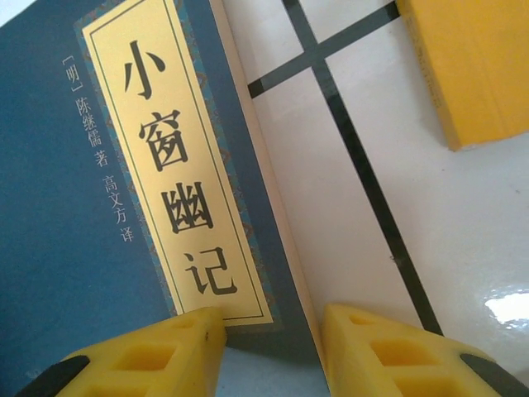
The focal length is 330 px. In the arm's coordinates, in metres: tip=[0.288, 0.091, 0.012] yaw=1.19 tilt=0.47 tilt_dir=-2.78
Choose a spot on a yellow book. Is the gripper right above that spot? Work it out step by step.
Yellow book: pixel (471, 45)
Where the gripper would land: (271, 322)
Gap right in the image ~ 0.045 m
Gap up in the image ~ 0.066 m
Image right, in the arm's axes = (cos(yaw), sin(yaw)) = (cos(1.19), sin(1.19)) = (0.372, 0.928)
Image up, in the arm's axes = (-sin(yaw), cos(yaw)) = (-0.928, 0.372)
Move = gap right * image right + gap up * image up = 0.045 * (0.372, 0.928) + 0.066 * (-0.928, 0.372) = (-0.045, 0.066) m
Goal = tip + move = (0.288, 0.091) + (-0.045, 0.066) = (0.243, 0.157) m
Distance to move = sqrt((-0.045)**2 + 0.066**2) = 0.080 m
Lined up (within 0.02 m)? 0.080 >= 0.02, so no
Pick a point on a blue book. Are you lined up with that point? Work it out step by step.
Blue book: pixel (144, 218)
Where the gripper would land: (271, 322)
Gap right in the image ~ -0.035 m
Gap up in the image ~ 0.030 m
Image right, in the arm's axes = (cos(yaw), sin(yaw)) = (cos(1.19), sin(1.19)) = (0.372, 0.928)
Image up, in the arm's axes = (-sin(yaw), cos(yaw)) = (-0.928, 0.372)
Move = gap right * image right + gap up * image up = -0.035 * (0.372, 0.928) + 0.030 * (-0.928, 0.372) = (-0.041, -0.021) m
Goal = tip + move = (0.288, 0.091) + (-0.041, -0.021) = (0.247, 0.070) m
Distance to move = sqrt((-0.041)**2 + (-0.021)**2) = 0.046 m
Lined up (within 0.02 m)? 0.046 >= 0.02, so no
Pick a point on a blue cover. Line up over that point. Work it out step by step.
Blue cover: pixel (78, 287)
Where the gripper would land: (271, 322)
Gap right in the image ~ -0.064 m
Gap up in the image ~ 0.007 m
Image right, in the arm's axes = (cos(yaw), sin(yaw)) = (cos(1.19), sin(1.19)) = (0.372, 0.928)
Image up, in the arm's axes = (-sin(yaw), cos(yaw)) = (-0.928, 0.372)
Move = gap right * image right + gap up * image up = -0.064 * (0.372, 0.928) + 0.007 * (-0.928, 0.372) = (-0.030, -0.057) m
Goal = tip + move = (0.288, 0.091) + (-0.030, -0.057) = (0.258, 0.034) m
Distance to move = sqrt((-0.030)**2 + (-0.057)**2) = 0.064 m
Lined up already (within 0.02 m)? 0.064 >= 0.02, so no
